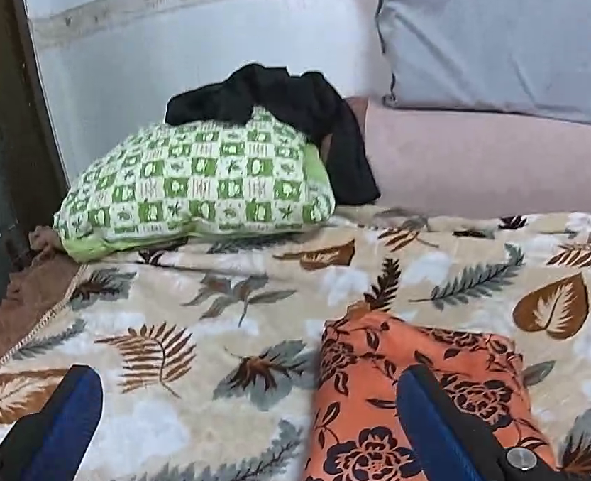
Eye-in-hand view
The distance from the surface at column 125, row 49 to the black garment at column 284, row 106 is 0.606 metres.
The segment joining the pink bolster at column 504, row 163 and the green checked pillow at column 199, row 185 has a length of 0.585 metres.
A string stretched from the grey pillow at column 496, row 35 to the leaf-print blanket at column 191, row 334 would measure 0.850 metres.
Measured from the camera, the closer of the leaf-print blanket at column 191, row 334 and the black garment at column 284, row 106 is the leaf-print blanket.
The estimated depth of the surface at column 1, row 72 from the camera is 0.976 metres.
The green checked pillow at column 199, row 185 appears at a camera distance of 0.733 metres.
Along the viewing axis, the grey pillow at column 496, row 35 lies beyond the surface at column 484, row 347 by 0.341 metres.
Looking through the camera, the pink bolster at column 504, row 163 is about 0.782 metres away.
